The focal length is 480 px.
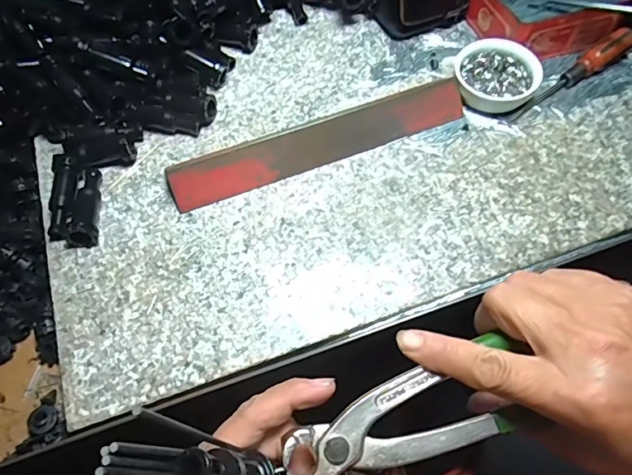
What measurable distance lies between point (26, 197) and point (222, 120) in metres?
0.180

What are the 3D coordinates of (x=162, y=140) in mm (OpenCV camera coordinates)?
(-137, -86, 417)

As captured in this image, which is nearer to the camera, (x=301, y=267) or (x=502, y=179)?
(x=301, y=267)

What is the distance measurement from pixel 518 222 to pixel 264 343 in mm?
218

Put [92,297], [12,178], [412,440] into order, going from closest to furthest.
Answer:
1. [412,440]
2. [92,297]
3. [12,178]

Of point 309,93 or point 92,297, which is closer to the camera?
point 92,297

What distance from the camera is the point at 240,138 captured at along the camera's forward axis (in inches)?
16.61

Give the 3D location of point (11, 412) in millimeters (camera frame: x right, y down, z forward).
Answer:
(-215, 123, 326)

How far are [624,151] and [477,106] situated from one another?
0.126m

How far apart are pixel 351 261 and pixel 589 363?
0.180 meters

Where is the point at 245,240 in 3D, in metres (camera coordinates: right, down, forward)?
(-0.055, 0.002, 0.369)

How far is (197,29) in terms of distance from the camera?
1.402ft

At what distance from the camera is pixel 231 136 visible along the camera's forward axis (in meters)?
0.423

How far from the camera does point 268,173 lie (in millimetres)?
392

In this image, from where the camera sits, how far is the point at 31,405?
12.90 inches

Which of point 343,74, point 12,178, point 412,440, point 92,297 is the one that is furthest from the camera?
point 343,74

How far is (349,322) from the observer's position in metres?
0.337

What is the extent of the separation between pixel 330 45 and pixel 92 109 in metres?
0.240

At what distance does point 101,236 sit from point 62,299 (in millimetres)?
56

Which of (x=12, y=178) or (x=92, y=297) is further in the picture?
(x=12, y=178)

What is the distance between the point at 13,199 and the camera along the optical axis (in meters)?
0.386

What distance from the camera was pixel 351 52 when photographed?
48.1cm

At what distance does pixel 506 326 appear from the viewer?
23.2 cm
